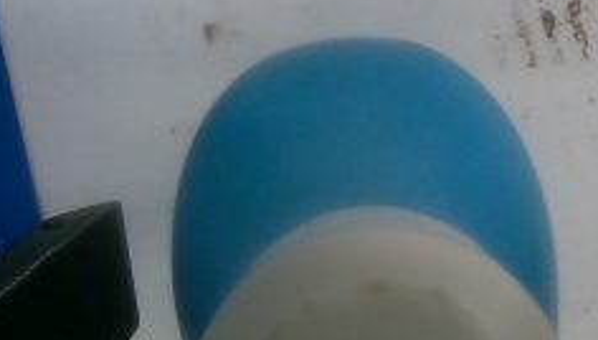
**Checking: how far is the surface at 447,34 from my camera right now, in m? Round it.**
0.22 m

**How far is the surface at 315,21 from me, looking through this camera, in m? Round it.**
0.22 m

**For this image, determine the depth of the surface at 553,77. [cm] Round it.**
22 cm

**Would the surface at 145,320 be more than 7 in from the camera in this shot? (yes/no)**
yes

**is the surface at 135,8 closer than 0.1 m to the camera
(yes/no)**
no

